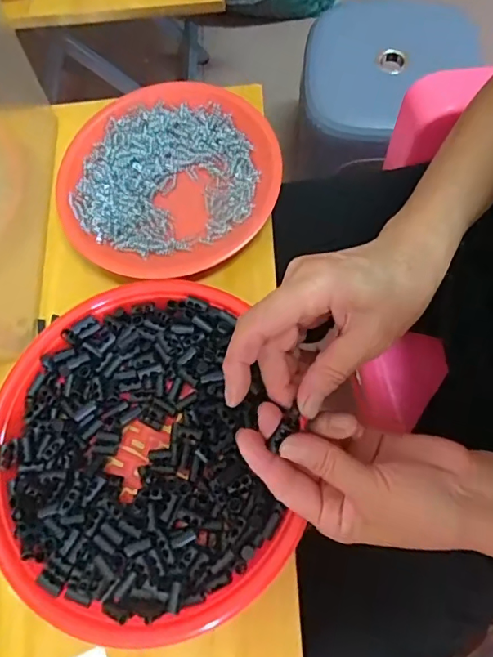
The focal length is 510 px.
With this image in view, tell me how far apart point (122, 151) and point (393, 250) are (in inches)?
11.17

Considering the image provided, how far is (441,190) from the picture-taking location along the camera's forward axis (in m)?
0.308

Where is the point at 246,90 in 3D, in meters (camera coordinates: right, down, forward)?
(0.000, -0.244, 0.495)

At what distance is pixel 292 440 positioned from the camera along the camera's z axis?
0.295 meters

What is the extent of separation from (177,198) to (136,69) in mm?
844

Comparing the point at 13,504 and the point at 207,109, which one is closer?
the point at 13,504

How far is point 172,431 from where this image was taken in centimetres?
39.3

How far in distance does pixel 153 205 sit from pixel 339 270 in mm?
239

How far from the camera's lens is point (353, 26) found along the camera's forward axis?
0.743 m

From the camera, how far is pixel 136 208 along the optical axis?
0.449m

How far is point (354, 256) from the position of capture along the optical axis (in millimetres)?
280

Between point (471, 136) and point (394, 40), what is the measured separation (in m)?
0.566

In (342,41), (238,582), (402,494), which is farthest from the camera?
(342,41)

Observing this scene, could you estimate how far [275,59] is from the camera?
3.915ft

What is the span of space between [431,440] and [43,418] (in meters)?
0.280

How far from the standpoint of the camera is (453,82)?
17.67 inches

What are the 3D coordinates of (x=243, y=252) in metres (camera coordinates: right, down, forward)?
(-0.002, -0.068, 0.435)

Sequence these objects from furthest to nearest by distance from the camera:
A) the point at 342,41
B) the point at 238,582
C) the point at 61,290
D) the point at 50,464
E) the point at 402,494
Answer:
the point at 342,41
the point at 61,290
the point at 50,464
the point at 238,582
the point at 402,494

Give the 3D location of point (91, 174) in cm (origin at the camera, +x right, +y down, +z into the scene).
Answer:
(-13.9, -14.1, 45.4)

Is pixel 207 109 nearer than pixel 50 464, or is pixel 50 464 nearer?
pixel 50 464

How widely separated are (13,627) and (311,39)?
80.6 centimetres

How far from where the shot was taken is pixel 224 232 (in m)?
0.436

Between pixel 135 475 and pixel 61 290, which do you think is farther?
pixel 61 290
